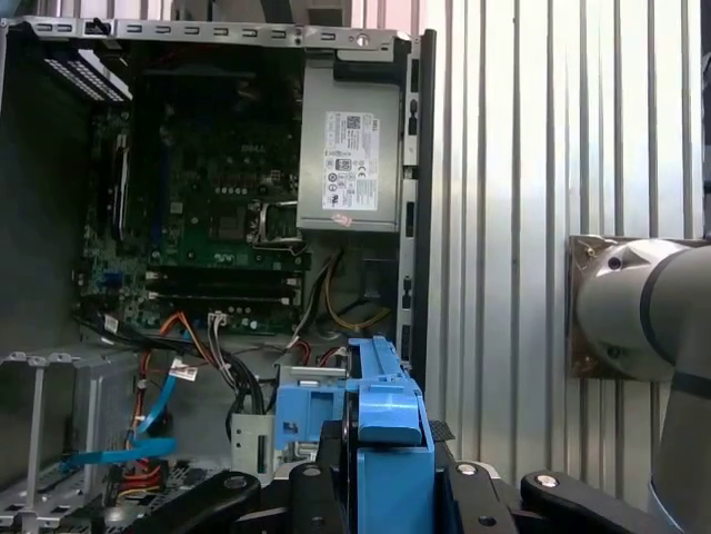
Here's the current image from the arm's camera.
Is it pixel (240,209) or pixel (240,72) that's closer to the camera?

Pixel (240,72)

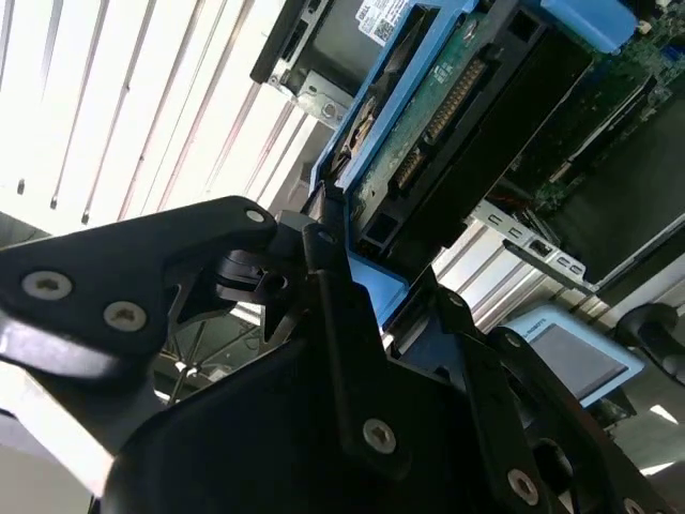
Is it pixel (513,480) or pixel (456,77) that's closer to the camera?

Pixel (513,480)

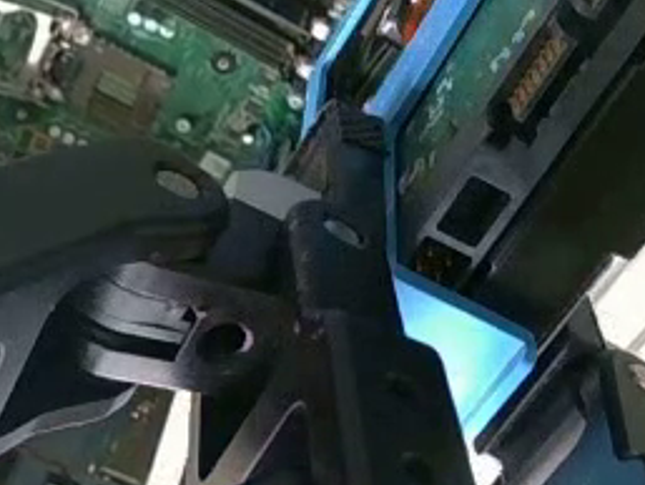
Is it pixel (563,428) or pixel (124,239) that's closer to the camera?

Pixel (124,239)

